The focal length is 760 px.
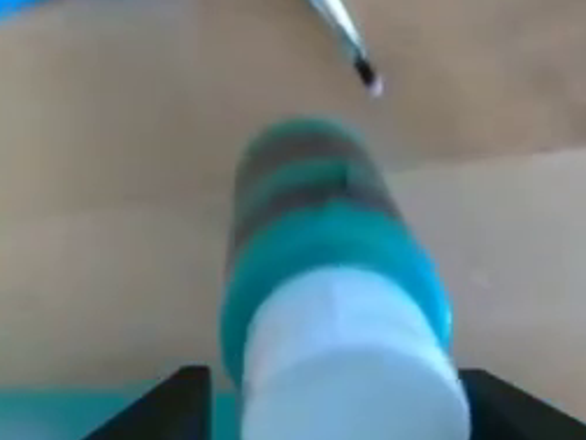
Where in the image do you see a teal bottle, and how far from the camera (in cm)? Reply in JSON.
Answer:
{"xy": [329, 334], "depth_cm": 8.5}

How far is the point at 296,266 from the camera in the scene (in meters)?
0.10

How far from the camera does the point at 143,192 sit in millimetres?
178

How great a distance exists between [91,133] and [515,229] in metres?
0.10

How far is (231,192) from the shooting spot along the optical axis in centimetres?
17.8

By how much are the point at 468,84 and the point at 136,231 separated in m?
0.08

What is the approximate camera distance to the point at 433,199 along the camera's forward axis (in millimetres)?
181

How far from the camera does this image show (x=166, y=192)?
0.584ft

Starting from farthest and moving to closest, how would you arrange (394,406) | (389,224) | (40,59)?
(40,59), (389,224), (394,406)

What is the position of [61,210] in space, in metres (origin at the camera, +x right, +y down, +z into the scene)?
(-0.055, -0.002, 0.178)

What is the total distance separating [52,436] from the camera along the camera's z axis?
0.17m

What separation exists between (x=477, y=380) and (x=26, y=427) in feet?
0.40

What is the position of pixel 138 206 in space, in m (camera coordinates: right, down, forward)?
(-0.037, -0.003, 0.179)

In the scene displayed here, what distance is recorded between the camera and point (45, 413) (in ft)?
0.60

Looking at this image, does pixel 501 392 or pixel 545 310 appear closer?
pixel 501 392

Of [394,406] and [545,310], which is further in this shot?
[545,310]

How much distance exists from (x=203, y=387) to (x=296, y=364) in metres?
0.02

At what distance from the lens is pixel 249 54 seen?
0.553 feet
